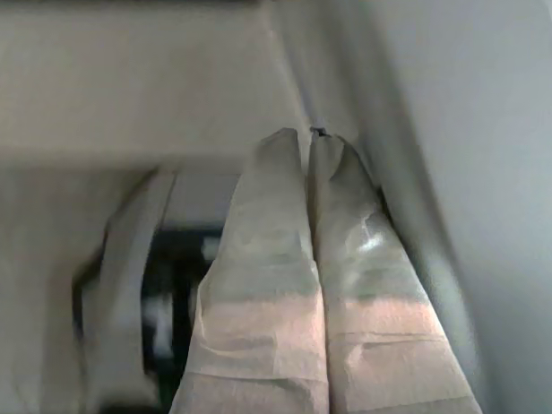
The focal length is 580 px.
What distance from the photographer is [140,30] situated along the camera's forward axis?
33.9cm

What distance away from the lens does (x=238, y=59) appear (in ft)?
1.128

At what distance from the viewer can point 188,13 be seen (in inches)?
13.26

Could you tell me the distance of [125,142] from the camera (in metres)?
0.353

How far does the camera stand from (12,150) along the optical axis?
35.4 centimetres

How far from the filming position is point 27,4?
0.335 meters

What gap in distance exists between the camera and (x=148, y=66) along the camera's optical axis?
344 mm

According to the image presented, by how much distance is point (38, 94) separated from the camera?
34.7 centimetres

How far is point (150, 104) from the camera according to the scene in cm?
34.9

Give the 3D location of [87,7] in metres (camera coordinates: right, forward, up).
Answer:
(-0.115, 0.336, 0.121)

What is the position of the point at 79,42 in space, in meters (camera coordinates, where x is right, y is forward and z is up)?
(-0.121, 0.341, 0.101)
